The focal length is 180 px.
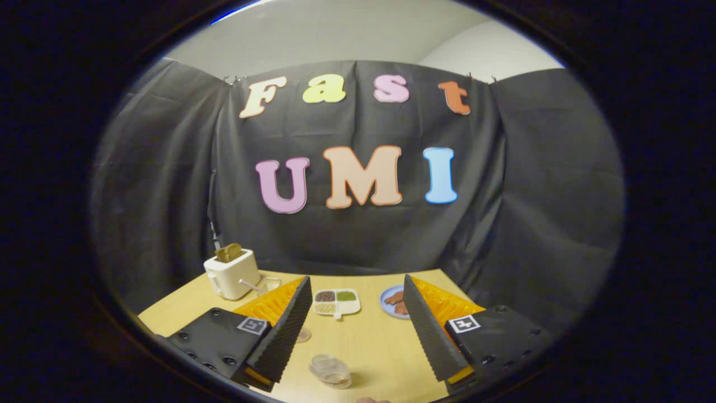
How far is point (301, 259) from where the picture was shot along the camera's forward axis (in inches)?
36.37

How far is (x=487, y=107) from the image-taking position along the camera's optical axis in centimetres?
68.7

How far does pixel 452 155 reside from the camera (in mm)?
744

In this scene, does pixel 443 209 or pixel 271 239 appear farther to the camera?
pixel 271 239

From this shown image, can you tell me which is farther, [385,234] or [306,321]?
[385,234]

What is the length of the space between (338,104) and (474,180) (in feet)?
2.55

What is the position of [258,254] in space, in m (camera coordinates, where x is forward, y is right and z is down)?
(0.945, -0.623, 0.319)

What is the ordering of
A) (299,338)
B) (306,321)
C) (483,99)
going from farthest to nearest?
1. (483,99)
2. (306,321)
3. (299,338)

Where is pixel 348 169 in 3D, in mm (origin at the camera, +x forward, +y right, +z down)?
(802, -60, -197)

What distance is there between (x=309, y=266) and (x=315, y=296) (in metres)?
0.40

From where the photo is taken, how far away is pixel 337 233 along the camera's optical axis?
34.18 inches

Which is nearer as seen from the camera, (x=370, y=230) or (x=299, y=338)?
(x=299, y=338)

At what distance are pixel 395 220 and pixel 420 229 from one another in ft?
0.42

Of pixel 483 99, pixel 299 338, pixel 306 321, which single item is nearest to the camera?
pixel 299 338

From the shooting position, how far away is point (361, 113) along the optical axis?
0.77 metres

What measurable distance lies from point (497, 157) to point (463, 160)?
8.28 inches

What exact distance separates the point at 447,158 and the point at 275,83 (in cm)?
113.2

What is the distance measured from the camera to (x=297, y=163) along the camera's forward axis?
82.8cm

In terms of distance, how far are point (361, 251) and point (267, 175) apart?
66.0 centimetres

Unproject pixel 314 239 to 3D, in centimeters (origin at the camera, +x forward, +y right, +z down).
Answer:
(89.1, -24.2, 17.7)

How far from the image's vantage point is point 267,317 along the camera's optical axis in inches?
3.02

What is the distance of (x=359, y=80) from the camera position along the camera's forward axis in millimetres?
750

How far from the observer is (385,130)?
29.98 inches
